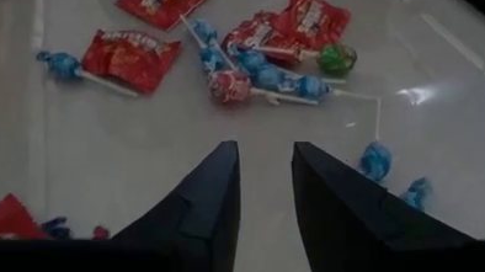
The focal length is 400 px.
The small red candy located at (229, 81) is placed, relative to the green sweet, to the left in this shot.
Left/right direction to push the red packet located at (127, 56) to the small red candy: right.
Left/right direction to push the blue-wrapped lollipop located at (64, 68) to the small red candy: right.
